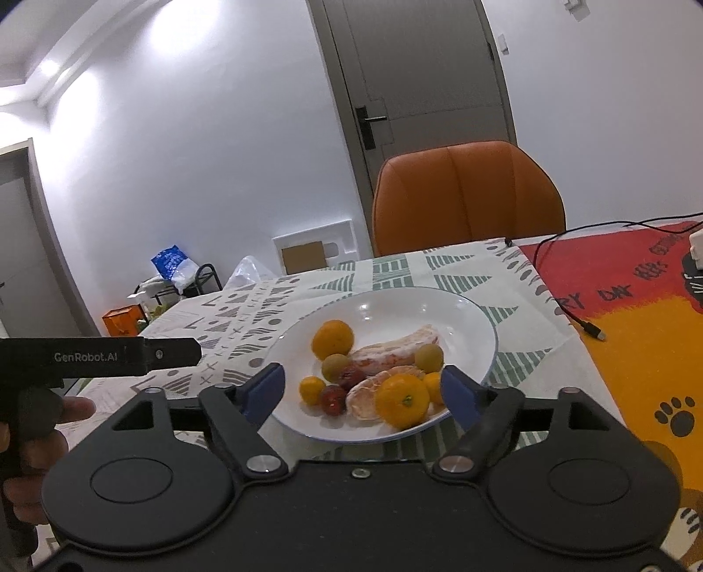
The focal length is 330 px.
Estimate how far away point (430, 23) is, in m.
1.272
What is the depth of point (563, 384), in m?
0.216
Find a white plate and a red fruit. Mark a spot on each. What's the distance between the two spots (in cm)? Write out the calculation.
White plate: at (377, 316), depth ~ 35.9 cm
Red fruit: at (333, 398), depth ~ 25.4 cm
Difference across the image ~ 7.1 cm
Depth difference = 35.9 - 25.4 = 10.5 cm
Straight-line distance = sqrt(difference across the image**2 + depth difference**2) = sqrt(7.1**2 + 10.5**2) = 12.7 cm
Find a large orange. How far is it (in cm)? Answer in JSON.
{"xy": [401, 396], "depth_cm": 21.9}
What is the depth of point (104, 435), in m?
0.053
